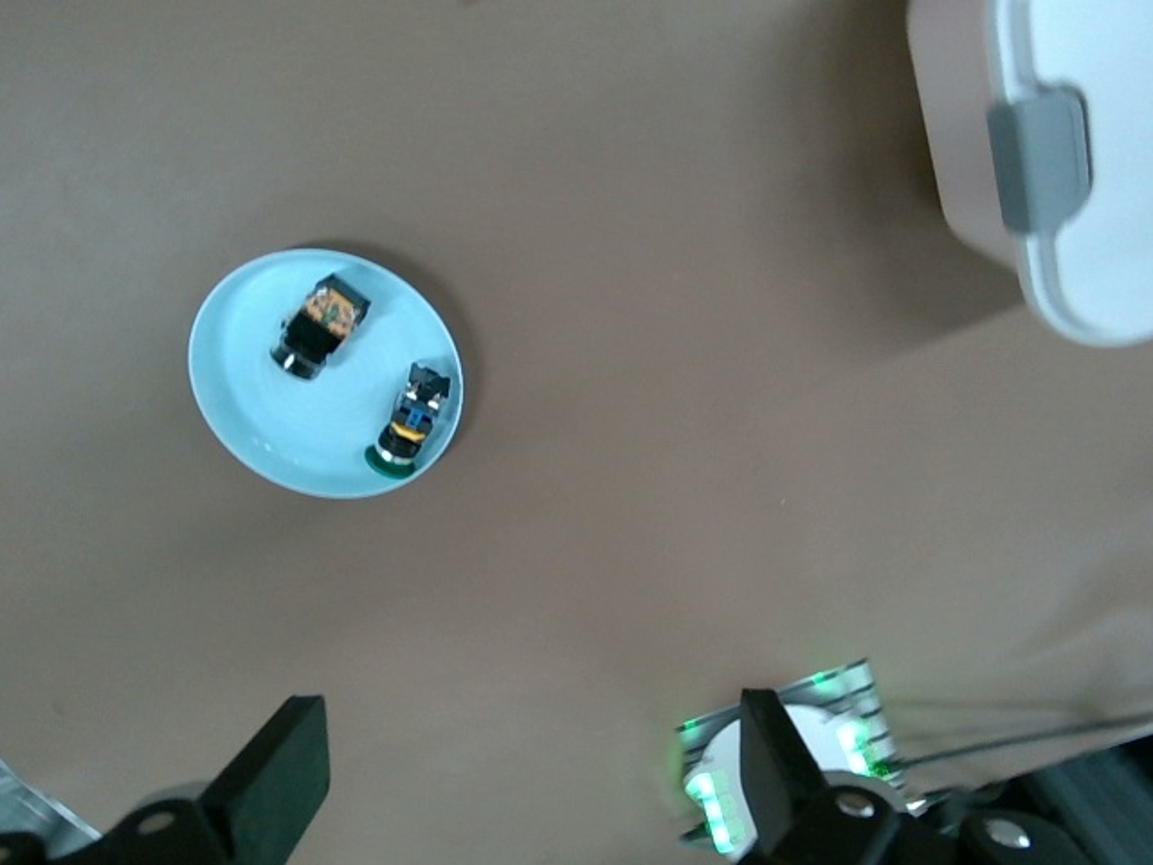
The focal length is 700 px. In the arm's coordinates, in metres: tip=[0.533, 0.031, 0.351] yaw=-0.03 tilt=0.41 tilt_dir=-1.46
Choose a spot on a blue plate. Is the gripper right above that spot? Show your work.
Blue plate: at (301, 433)
Spot straight below the gripper: (533, 282)
Gap right in the image ~ -0.180 m
Gap up in the image ~ -0.107 m
Image right, in the arm's axes = (cos(yaw), sin(yaw)) = (cos(-0.03), sin(-0.03)) = (1.000, -0.030)
Image up, in the arm's axes = (-sin(yaw), cos(yaw)) = (0.030, 1.000)
Move = gap right * image right + gap up * image up = -0.180 * (1.000, -0.030) + (-0.107) * (0.030, 1.000) = (-0.183, -0.102) m
New position = tip + move = (0.533, 0.031) + (-0.183, -0.102) = (0.350, -0.071) m
Distance to move = sqrt((-0.183)**2 + (-0.102)**2) = 0.210 m
Lined up (within 0.02 m)? 0.210 >= 0.02, so no
